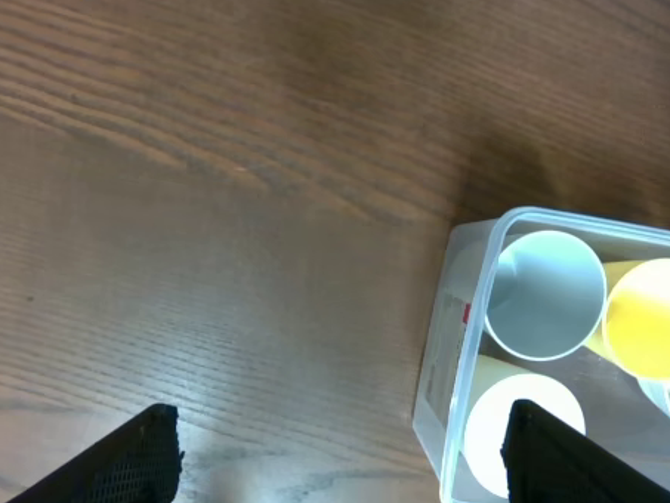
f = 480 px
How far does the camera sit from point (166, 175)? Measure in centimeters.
~32.9 centimeters.
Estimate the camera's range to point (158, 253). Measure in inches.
~13.1 inches.
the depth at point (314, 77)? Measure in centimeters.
~33.9 centimeters.
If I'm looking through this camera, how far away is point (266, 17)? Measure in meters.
~0.332 meters.
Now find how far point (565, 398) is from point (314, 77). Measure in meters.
~0.264 meters.
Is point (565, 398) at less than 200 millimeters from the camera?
No.
